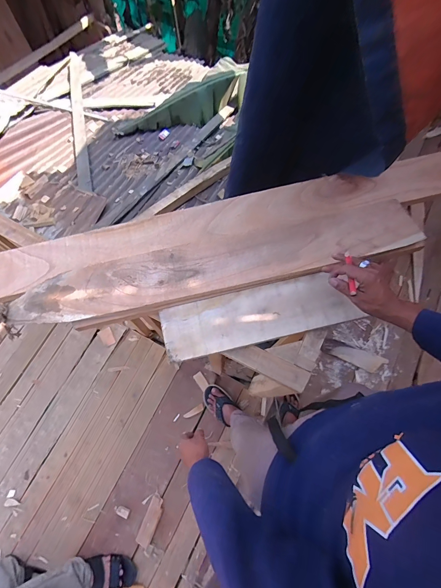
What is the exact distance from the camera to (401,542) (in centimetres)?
17.3

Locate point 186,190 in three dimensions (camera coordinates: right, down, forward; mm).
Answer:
(-255, -773, 2226)

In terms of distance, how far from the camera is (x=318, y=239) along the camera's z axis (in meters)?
0.664

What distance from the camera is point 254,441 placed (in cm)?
64.7

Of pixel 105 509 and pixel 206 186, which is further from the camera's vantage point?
pixel 206 186

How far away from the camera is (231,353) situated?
635 millimetres

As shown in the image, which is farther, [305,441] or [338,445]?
[305,441]

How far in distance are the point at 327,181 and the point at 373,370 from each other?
3.280ft

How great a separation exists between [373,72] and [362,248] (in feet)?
1.119

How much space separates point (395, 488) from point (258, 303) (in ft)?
1.506

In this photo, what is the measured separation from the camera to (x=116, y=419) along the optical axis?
49.83 inches

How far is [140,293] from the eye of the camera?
62.3 centimetres

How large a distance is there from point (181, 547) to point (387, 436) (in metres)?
1.294

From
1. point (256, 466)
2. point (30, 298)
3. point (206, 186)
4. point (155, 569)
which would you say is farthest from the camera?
point (206, 186)

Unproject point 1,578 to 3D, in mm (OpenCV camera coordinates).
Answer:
(-797, 1032, 995)

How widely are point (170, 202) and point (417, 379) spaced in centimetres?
185.3

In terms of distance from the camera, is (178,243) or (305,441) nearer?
(305,441)

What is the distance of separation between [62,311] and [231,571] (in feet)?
1.766

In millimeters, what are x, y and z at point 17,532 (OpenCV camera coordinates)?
(-836, 981, 1139)

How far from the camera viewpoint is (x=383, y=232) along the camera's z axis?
67.0cm

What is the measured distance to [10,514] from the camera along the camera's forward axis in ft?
3.818

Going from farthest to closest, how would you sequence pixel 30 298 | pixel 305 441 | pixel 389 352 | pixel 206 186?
pixel 206 186
pixel 389 352
pixel 30 298
pixel 305 441

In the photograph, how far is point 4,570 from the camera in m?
1.015
